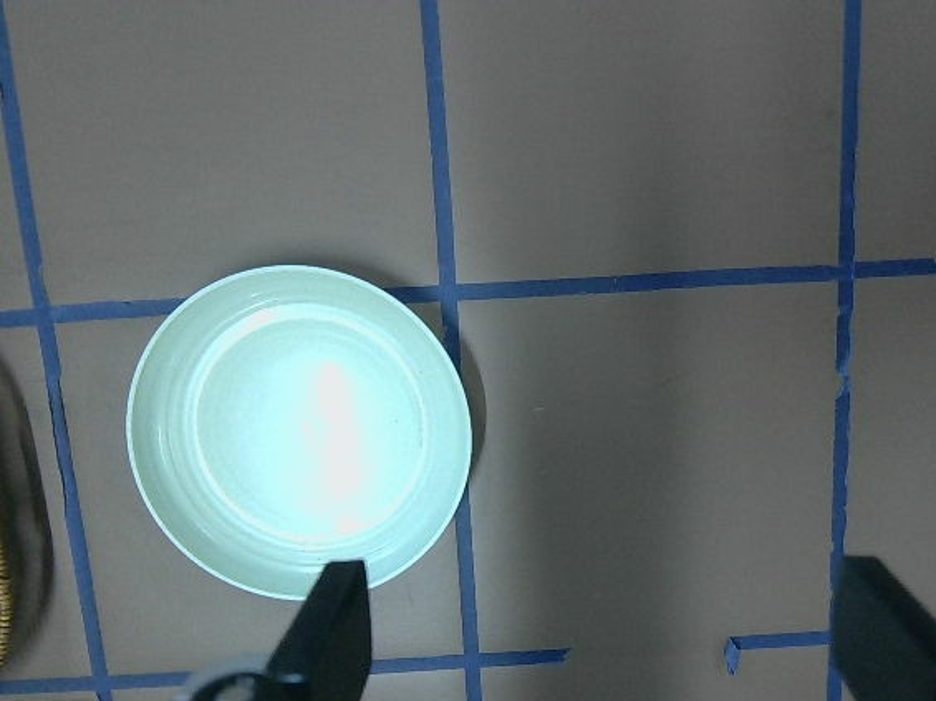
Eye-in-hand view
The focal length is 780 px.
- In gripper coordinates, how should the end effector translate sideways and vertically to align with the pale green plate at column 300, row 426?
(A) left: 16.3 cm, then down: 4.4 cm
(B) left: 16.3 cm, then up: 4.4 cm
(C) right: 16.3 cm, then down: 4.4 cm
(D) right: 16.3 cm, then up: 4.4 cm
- (A) left: 16.3 cm, then down: 4.4 cm
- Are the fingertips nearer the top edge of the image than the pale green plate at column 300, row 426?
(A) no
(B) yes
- (A) no
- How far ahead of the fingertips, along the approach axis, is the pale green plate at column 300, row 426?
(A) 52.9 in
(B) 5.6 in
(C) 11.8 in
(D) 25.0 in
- (C) 11.8 in
